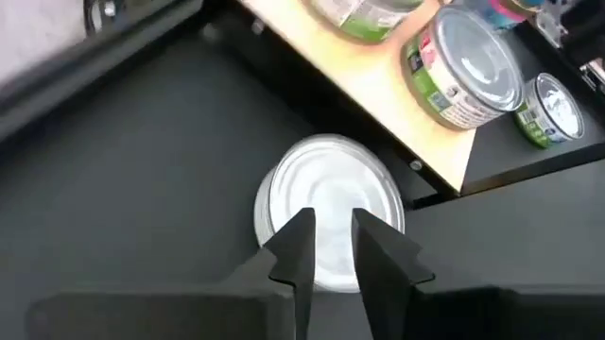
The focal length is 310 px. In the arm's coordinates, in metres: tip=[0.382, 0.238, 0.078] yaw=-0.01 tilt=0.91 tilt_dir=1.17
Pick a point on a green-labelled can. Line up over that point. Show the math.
Green-labelled can: at (549, 114)
Spot straight below the gripper: (263, 263)
Gap right in the picture ≈ 0.303 m
Gap up in the picture ≈ 0.176 m
Picture right, in the arm's axes = (cos(yaw), sin(yaw)) = (cos(-0.01), sin(-0.01)) = (1.000, -0.010)
Picture up, in the arm's axes = (-sin(yaw), cos(yaw)) = (0.010, 1.000)
Move = gap right × picture right + gap up × picture up = 0.303 × (1.000, -0.010) + 0.176 × (0.010, 1.000) = (0.305, 0.173) m
Target = tip + move = (0.382, 0.238) + (0.305, 0.173) = (0.687, 0.411) m
Length of the move = √(0.305² + 0.173²) = 0.351 m
Lined up before the move (within 0.02 m)? 0.351 ≥ 0.02, so no
